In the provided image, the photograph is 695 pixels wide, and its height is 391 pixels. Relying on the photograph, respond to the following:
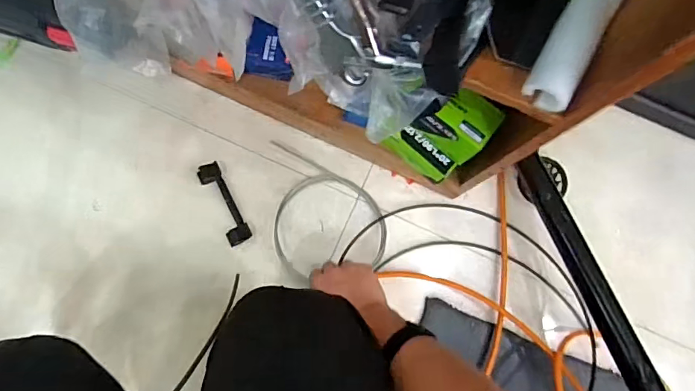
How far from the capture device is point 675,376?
0.747 metres

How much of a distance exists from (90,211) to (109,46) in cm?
28.6

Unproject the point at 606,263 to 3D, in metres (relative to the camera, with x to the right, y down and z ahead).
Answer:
(0.410, 0.109, 0.761)

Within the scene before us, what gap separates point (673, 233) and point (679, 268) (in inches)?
2.18

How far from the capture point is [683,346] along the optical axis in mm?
747

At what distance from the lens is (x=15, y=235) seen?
0.675m

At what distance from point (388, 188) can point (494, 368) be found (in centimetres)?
30.7

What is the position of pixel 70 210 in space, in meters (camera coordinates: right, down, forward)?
(-0.425, 0.024, 0.691)

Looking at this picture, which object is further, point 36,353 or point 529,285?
point 529,285

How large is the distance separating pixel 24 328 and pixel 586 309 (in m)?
0.796

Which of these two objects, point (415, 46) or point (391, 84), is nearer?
point (415, 46)

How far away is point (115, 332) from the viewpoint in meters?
0.659

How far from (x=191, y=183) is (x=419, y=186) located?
0.355 metres

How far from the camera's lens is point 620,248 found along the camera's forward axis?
755mm

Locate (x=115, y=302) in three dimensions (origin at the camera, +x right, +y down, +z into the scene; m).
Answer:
(-0.346, 0.160, 0.671)

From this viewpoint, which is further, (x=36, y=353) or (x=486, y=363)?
(x=486, y=363)

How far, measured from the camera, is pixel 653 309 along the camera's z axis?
0.752 meters

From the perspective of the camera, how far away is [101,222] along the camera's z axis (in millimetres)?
691

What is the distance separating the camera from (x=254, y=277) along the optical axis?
0.694m

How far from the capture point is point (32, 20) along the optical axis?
0.599 m

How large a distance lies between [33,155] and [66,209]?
104 mm
